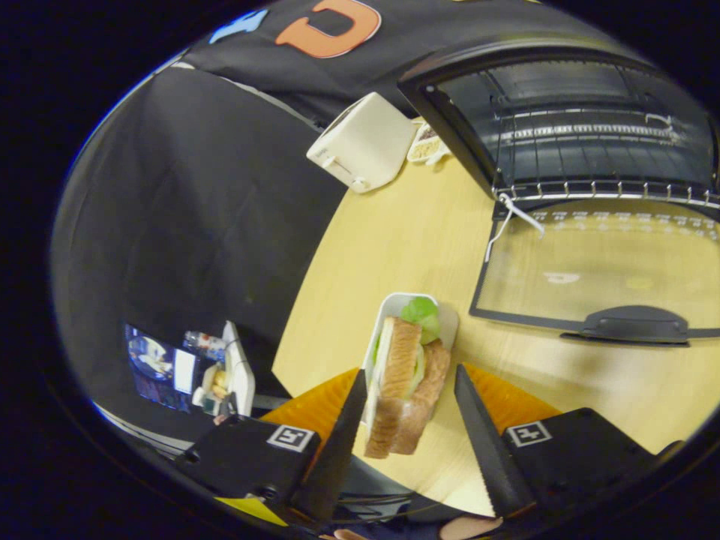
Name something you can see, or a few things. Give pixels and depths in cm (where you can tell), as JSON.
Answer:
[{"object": "counter", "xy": [404, 247], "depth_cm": 32.7}, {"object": "small white tray", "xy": [449, 319], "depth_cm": 21.0}, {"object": "sandwich", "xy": [404, 391]}]

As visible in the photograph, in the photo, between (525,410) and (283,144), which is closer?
(525,410)

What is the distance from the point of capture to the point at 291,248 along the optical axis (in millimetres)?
865

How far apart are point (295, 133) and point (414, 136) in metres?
0.524

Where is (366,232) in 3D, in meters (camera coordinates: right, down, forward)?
(0.010, -0.075, 0.426)

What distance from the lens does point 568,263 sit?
0.149 m

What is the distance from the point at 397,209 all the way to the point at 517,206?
0.696 feet

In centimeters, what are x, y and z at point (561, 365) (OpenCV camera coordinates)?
(14.6, 8.5, 11.9)

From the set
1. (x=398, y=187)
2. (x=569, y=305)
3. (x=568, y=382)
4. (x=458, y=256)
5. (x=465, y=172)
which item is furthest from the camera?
(x=398, y=187)

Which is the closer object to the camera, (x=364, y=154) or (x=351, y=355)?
(x=351, y=355)

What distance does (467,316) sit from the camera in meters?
0.208

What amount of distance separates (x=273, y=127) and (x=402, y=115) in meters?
0.535

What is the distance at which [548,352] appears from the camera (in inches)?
5.26

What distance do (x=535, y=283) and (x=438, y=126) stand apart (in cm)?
17.5

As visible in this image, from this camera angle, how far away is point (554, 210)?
0.585ft

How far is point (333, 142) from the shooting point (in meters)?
0.335

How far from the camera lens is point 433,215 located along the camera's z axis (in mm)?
311

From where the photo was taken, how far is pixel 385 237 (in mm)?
375
